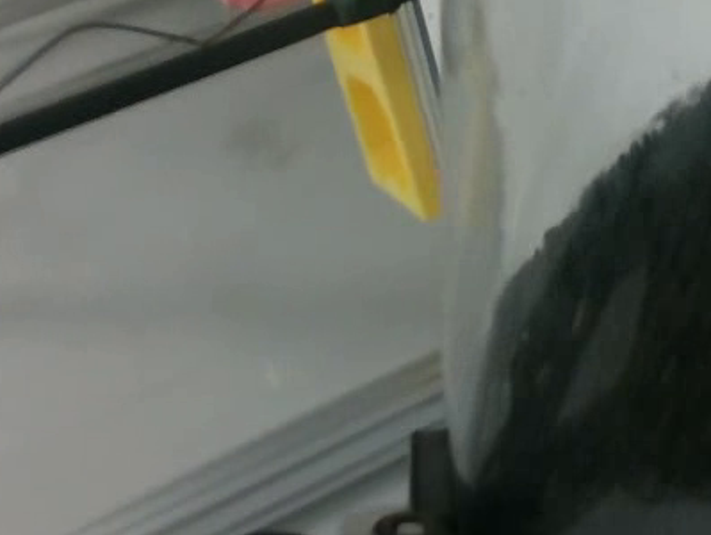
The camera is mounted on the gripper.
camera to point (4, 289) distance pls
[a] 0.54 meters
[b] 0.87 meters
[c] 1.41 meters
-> c
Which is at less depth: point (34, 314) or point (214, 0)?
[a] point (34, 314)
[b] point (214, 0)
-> a
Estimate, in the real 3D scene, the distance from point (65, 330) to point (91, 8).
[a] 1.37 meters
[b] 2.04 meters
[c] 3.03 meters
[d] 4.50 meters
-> a
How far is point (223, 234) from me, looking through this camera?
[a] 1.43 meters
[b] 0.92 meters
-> a
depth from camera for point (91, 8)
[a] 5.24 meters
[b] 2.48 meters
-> b
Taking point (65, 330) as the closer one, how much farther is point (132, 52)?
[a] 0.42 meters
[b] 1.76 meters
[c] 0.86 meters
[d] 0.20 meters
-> c
